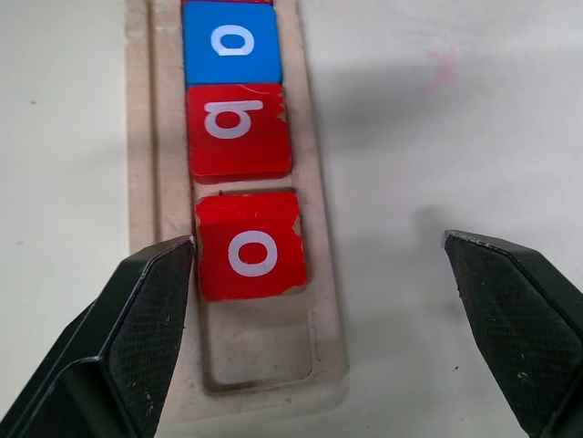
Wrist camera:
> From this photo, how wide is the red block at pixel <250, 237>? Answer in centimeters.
3.1 cm
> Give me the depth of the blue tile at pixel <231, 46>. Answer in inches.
4.9 in
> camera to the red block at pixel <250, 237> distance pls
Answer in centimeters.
11.1 cm
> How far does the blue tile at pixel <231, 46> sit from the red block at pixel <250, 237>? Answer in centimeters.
6.8 cm
